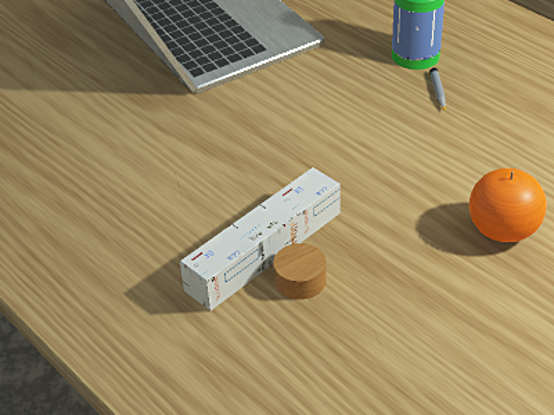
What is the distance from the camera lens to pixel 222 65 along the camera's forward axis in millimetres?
1359

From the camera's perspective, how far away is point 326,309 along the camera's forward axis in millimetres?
1057

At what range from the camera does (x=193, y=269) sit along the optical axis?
3.417 ft

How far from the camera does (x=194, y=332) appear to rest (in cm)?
104.1

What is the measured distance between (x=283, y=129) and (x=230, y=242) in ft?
0.834

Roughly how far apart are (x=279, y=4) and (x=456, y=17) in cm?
25.3

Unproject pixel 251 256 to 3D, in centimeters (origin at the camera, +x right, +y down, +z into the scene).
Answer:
(-2.7, 5.1, 106.8)

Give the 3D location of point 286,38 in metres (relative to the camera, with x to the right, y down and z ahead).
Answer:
(0.012, -0.233, 1.403)

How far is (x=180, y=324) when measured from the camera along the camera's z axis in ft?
3.444

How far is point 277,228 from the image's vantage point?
108.0 cm

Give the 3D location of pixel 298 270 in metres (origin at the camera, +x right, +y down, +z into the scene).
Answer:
(0.022, 0.065, 1.060)

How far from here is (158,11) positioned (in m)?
1.464

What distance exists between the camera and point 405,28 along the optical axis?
1320mm

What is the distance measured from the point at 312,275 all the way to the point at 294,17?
51.4 cm

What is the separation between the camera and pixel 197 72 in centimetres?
134.9

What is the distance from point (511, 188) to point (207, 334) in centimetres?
35.0
